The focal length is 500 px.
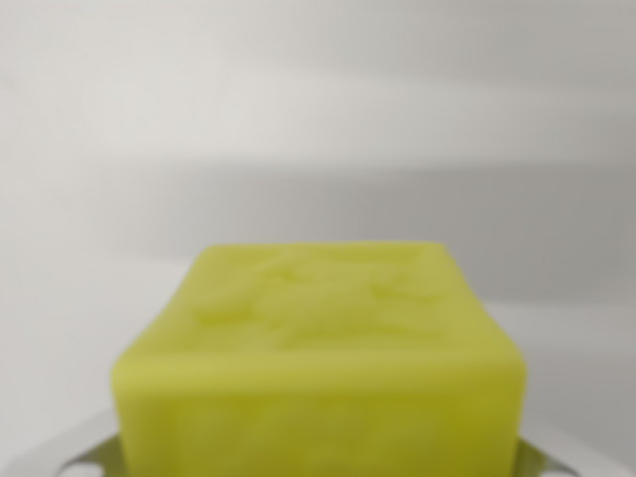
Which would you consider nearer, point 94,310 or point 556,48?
point 556,48

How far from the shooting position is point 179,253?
0.671 feet

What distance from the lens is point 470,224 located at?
199mm

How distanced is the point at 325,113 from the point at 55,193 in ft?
0.363

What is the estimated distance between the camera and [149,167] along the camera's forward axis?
19.6 centimetres

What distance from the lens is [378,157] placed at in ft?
0.635

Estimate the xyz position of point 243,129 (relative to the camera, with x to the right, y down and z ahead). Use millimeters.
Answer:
(-31, -42, 192)

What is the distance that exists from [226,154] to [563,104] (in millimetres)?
128

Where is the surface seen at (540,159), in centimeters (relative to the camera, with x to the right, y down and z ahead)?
(8.2, -3.1, 19.3)

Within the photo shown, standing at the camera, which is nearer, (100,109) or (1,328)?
(100,109)

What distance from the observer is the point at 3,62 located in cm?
18.7

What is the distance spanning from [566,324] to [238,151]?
15.0 cm

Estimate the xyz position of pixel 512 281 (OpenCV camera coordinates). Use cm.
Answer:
(7.6, 1.7, 20.5)

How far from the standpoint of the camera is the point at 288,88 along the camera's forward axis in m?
0.188

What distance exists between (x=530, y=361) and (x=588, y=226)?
0.061m

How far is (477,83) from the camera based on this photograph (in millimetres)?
187

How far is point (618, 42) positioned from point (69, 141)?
0.679 ft

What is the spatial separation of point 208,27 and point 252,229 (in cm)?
7.6

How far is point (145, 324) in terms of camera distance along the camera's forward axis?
0.211m

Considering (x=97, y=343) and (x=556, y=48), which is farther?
(x=97, y=343)

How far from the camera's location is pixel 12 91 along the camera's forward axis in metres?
0.190
